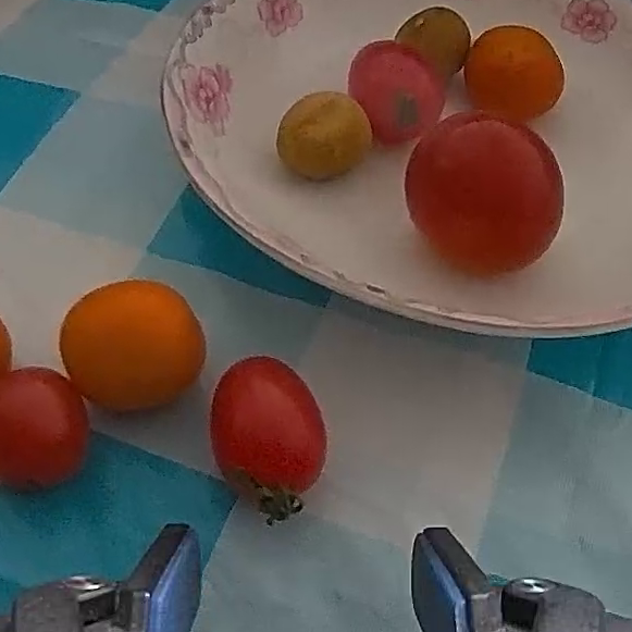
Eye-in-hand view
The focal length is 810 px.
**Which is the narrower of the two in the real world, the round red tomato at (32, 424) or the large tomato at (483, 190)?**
round red tomato

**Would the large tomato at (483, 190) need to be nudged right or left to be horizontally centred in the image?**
left

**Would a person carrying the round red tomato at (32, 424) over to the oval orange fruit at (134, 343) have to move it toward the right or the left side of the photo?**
right

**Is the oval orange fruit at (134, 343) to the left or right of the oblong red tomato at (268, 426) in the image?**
left

